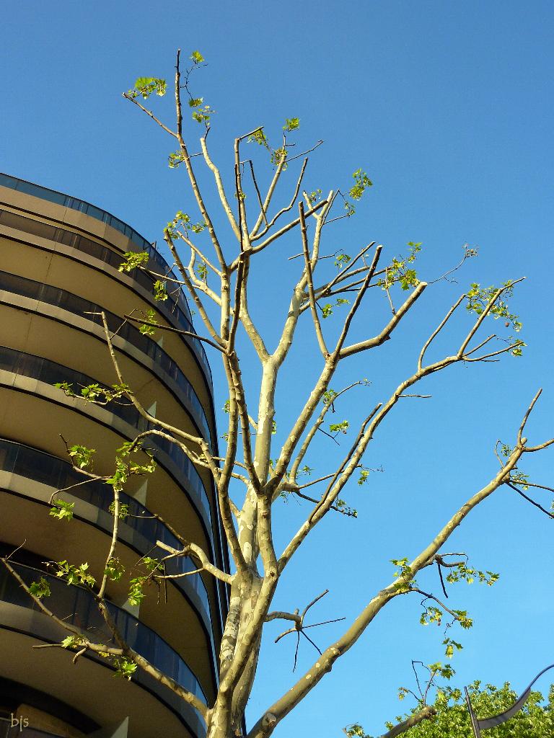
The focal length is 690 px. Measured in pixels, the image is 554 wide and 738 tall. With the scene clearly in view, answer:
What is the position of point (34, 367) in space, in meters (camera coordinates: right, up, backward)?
(-5.96, 0.03, -16.95)

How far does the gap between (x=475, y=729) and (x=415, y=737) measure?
16.4 metres

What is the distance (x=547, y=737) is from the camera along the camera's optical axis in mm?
22562

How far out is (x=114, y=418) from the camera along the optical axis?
57.5 feet

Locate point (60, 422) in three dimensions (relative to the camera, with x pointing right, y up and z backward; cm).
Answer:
(-539, -134, -1712)

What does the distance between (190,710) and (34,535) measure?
5.54 metres

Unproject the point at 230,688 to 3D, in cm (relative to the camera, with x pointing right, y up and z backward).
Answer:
(-43, -298, -642)

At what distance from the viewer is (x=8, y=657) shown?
1352 centimetres

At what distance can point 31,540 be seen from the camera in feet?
52.8

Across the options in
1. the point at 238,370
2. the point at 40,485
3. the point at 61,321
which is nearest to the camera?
the point at 238,370

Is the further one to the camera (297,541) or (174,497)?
(174,497)

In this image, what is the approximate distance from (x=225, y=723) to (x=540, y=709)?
21.5 meters

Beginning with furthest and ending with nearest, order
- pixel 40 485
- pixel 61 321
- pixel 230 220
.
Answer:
pixel 61 321
pixel 40 485
pixel 230 220

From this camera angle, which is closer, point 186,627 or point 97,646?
point 97,646

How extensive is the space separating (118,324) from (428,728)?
1605 cm

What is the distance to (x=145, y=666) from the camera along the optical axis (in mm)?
7102

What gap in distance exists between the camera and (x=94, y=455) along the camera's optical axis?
58.2 feet

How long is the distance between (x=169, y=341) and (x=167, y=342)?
3.0 inches

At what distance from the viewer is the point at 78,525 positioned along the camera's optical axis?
15672mm

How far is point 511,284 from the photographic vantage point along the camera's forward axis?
8930 mm

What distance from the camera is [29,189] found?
2139 centimetres

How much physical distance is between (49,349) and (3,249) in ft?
10.9
